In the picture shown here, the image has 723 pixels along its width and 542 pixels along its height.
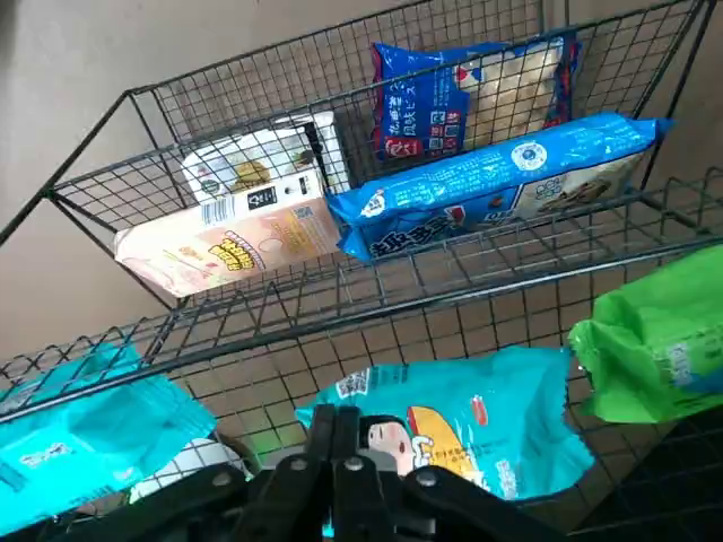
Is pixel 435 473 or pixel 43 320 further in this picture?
pixel 43 320

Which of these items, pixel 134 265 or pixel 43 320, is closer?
pixel 134 265

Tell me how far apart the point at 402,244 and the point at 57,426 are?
23.9 cm

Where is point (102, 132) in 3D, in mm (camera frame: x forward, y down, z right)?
(462, -150, -278)

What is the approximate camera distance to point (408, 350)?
59.1 cm

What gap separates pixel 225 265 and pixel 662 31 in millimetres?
467

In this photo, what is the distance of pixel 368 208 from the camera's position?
29.7 cm

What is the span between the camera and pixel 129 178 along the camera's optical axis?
1.559 ft

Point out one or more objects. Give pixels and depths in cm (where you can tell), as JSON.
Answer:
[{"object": "green bag", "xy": [655, 351], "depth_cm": 13.1}, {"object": "pale pink box", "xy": [227, 242], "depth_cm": 31.6}, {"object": "long blue bag", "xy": [497, 182], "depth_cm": 29.2}, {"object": "wire rack", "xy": [475, 265]}]

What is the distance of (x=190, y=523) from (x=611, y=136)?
31.4 cm

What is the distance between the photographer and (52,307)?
55.7 centimetres

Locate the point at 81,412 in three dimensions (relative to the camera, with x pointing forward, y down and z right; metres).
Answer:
(0.145, 0.047, -0.094)

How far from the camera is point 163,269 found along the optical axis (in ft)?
1.073

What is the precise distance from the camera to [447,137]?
16.41 inches

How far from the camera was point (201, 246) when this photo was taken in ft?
1.028

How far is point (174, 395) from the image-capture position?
0.172m

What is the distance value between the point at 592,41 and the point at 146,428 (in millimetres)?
496

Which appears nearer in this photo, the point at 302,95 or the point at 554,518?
the point at 302,95
